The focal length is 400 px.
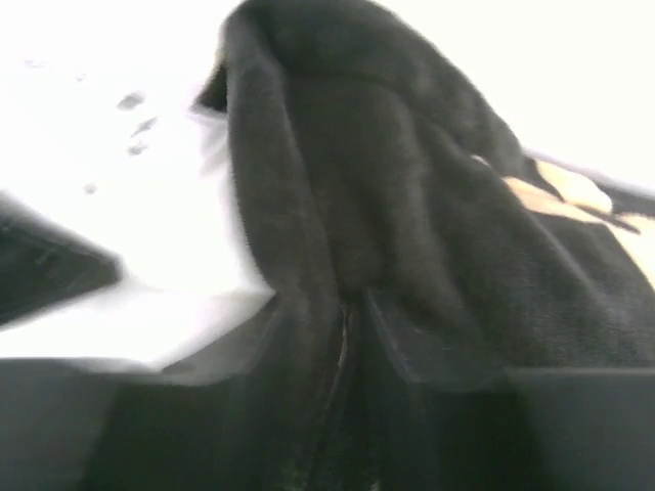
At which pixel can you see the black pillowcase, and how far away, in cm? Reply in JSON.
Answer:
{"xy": [369, 193], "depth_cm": 14.5}

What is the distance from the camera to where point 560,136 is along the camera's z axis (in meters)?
0.270

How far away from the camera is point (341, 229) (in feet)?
0.464

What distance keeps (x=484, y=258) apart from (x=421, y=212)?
0.090ft

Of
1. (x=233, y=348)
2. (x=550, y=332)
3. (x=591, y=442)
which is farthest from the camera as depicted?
(x=550, y=332)

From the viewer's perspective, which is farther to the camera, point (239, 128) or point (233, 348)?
point (239, 128)

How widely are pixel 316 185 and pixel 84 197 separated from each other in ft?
0.284

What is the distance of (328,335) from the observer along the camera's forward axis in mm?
126

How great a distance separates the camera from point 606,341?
0.133 m

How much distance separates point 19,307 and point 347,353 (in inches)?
4.48

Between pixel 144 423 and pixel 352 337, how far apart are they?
0.085 metres

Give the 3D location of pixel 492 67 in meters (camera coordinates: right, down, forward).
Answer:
(0.106, -0.116, 0.259)

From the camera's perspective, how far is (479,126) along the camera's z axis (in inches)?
7.14

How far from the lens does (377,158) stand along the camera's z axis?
15.0 centimetres

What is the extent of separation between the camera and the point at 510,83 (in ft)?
0.863

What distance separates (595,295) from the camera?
0.142 meters

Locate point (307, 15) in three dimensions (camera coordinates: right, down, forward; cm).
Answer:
(-0.9, -9.8, 17.0)

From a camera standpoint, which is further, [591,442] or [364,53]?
[364,53]
